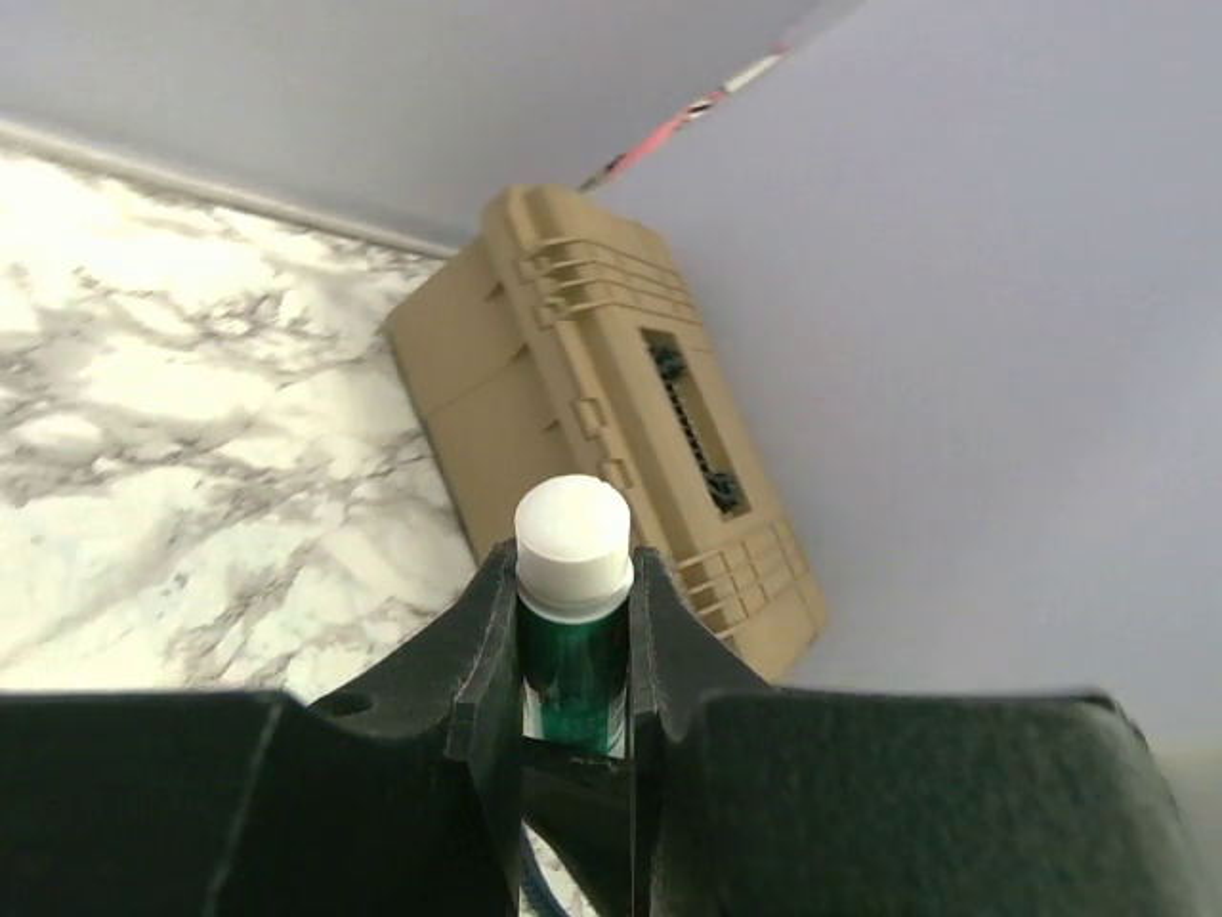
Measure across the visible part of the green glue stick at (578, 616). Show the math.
Physical size ≈ 1.5 cm
Endpoints: (518, 616), (627, 616)
Size in pixels = 627 - 518 = 109 px
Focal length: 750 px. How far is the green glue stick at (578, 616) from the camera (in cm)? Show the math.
Distance = focal length * physical size / size in pixels = 750 * 1.5 / 109 = 10.3 cm
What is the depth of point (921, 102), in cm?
67.8
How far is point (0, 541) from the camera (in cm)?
37.3
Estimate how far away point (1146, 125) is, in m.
0.595
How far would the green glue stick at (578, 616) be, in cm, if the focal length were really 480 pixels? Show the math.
Distance = focal length * physical size / size in pixels = 480 * 1.5 / 109 = 6.6 cm
